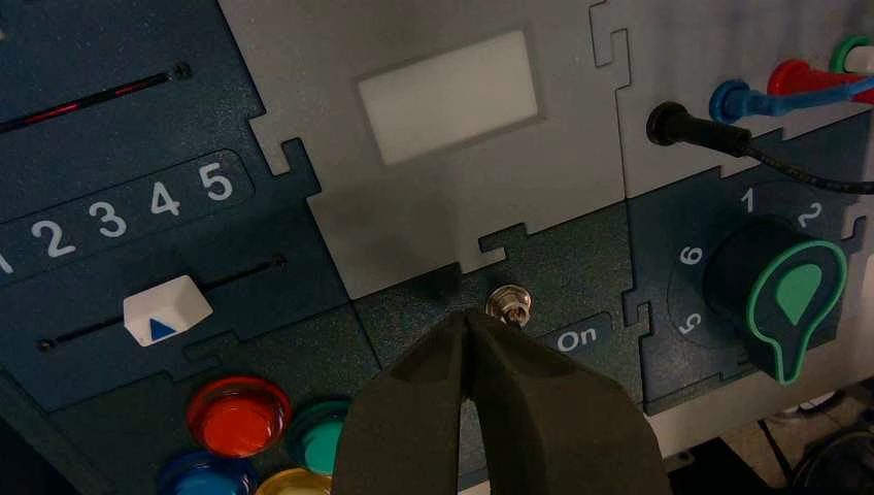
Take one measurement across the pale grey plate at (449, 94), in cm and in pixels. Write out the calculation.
Actual size ≈ 10.9 cm
Opposite edges: (263, 149), (618, 149)
Size in pixels = 618 − 263 = 355 px
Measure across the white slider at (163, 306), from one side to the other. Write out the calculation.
Actual size ≈ 1.5 cm
Opposite edges: (155, 286), (175, 335)
Size in pixels = √((175 − 155)² + (335 − 286)²) = 53 px
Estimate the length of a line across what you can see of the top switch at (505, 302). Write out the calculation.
Actual size ≈ 1.6 cm
Opposite edges: (489, 297), (531, 310)
Size in pixels = √((531 − 489)² + (310 − 297)²) = 44 px
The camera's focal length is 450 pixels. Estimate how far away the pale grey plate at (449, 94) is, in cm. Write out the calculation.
Distance from the camera = focal length × actual size ÷ size in pixels = 450 × 10.9 ÷ 355 = 13.8 cm
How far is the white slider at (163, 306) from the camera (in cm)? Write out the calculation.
Distance from the camera = focal length × actual size ÷ size in pixels = 450 × 1.5 ÷ 53 = 12.7 cm
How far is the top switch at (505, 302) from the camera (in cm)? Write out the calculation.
Distance from the camera = focal length × actual size ÷ size in pixels = 450 × 1.6 ÷ 44 = 16.4 cm
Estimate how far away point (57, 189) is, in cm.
11.3
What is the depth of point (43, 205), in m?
0.113
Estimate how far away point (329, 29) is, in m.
0.113
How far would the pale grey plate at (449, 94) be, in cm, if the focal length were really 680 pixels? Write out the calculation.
Distance from the camera = focal length × actual size ÷ size in pixels = 680 × 10.9 ÷ 355 = 20.9 cm
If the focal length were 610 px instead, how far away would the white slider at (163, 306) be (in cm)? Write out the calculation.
Distance from the camera = focal length × actual size ÷ size in pixels = 610 × 1.5 ÷ 53 = 17.3 cm
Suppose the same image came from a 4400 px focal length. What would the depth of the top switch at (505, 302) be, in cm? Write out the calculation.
Distance from the camera = focal length × actual size ÷ size in pixels = 4400 × 1.6 ÷ 44 = 160.0 cm
